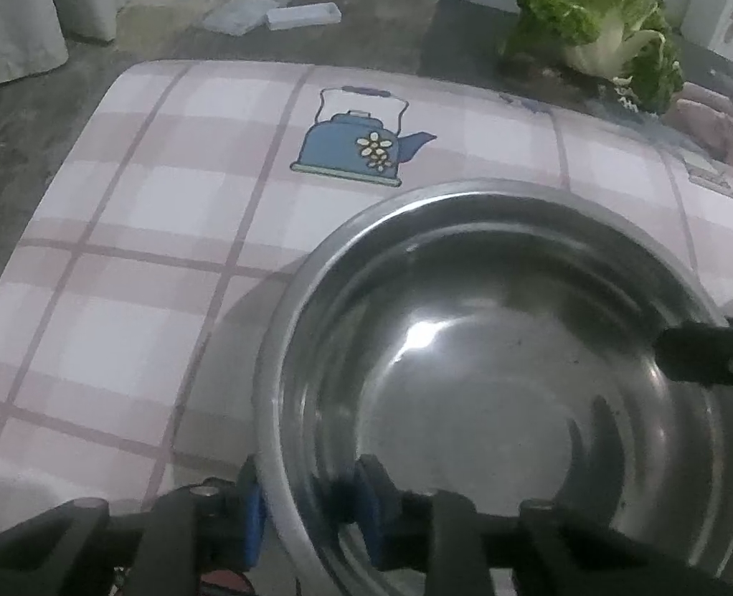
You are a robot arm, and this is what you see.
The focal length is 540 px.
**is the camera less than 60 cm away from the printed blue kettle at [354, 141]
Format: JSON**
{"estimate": true}

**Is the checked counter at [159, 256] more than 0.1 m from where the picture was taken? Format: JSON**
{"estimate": true}

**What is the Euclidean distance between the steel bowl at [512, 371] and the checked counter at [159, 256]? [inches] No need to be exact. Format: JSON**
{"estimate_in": 6}

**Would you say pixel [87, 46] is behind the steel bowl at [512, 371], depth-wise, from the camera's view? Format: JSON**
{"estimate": true}

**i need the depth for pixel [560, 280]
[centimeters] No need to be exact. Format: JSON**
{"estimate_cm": 20}

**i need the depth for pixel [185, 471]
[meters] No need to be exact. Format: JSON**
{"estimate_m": 0.17}

